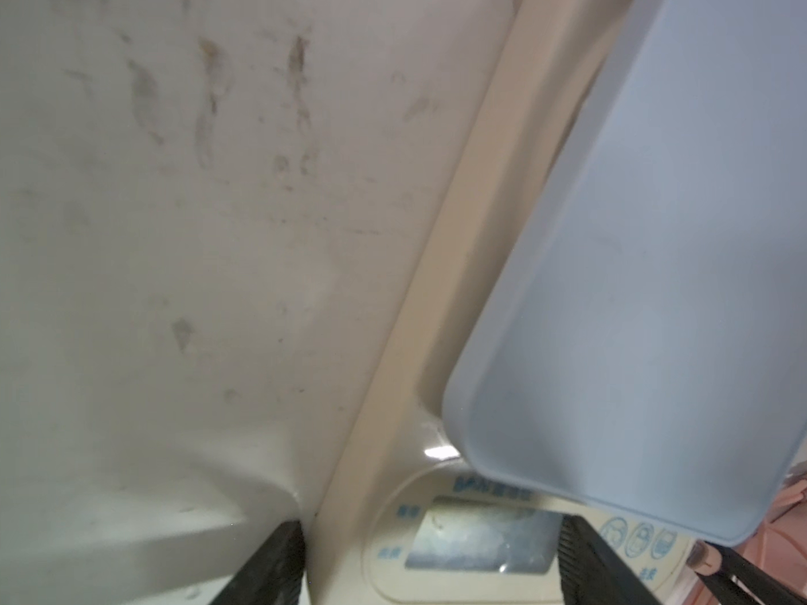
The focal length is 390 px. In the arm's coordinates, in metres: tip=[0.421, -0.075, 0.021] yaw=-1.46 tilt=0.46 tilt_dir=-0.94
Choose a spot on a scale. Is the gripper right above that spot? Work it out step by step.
Scale: pixel (393, 580)
Where the gripper would land: (420, 510)
Offset right in the picture: about -0.012 m
Offset up in the picture: about -0.006 m
Picture right, in the arm's axes = (cos(yaw), sin(yaw)) = (cos(-1.46), sin(-1.46)) = (0.111, -0.994)
Picture up, in the arm's axes = (-sin(yaw), cos(yaw)) = (0.994, 0.111)
Move = offset right * picture right + offset up * picture up = -0.012 * (0.111, -0.994) + (-0.006) * (0.994, 0.111) = (-0.007, 0.011) m
Target = tip + move = (0.421, -0.075) + (-0.007, 0.011) = (0.414, -0.064) m
Length of the move = sqrt((-0.007)^2 + 0.011^2) = 0.013 m
Lined up (within 0.02 m)? 0.013 < 0.02, so yes
